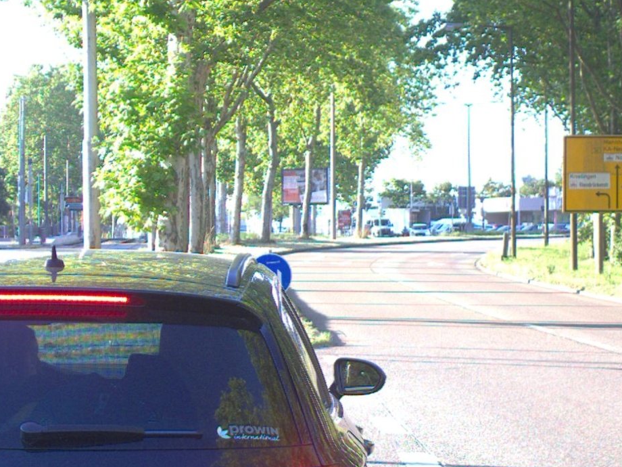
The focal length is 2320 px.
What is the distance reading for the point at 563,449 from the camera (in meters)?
16.2

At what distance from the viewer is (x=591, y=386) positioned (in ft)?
75.6

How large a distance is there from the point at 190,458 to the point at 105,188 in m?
38.1

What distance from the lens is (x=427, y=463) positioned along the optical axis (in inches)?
592

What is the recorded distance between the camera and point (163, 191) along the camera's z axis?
41.2 metres

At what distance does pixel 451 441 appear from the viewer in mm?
16748

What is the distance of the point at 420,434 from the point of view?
56.4 feet

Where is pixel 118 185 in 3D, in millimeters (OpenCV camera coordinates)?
(-3450, -855, 41473)

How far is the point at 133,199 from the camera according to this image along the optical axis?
41.5 metres

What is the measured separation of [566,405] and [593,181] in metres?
48.7

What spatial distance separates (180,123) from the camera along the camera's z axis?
138ft

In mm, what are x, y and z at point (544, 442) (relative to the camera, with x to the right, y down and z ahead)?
(1693, 1508, 16830)

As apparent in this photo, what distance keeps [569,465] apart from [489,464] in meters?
0.52

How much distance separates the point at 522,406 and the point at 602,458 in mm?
4567

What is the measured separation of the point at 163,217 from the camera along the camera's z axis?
137 ft

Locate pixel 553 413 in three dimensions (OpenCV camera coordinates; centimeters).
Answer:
(202, 149, 1939)
